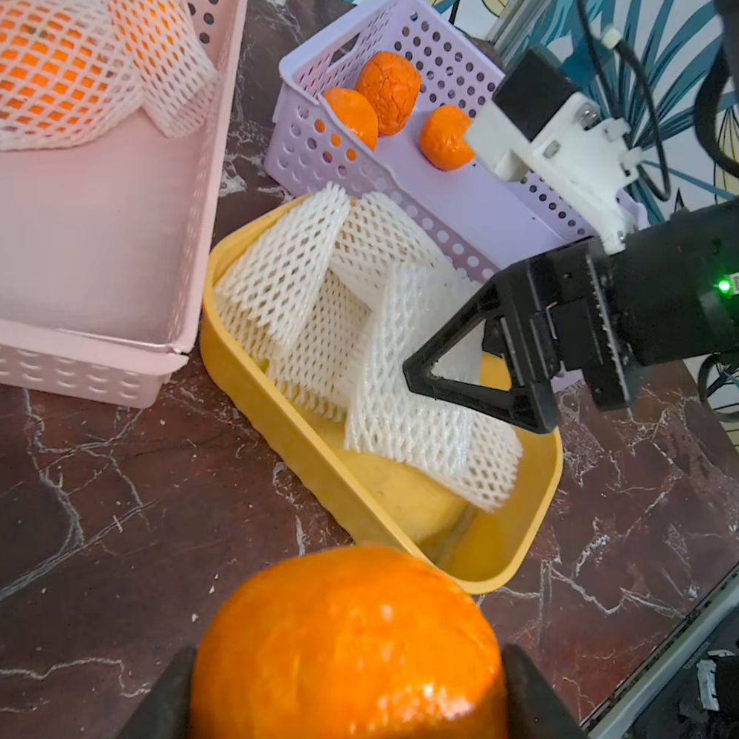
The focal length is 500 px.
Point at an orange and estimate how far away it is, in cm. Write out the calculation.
Location: (347, 684)
Endpoints: (192, 688), (504, 688)
Apparent size = 504 - 192 = 312 px
Physical size: about 4.8 cm
Distance = focal length * physical size / apparent size = 500 * 4.8 / 312 = 7.7 cm
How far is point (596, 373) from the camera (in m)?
0.204
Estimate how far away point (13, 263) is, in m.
0.293
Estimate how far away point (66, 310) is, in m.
0.294
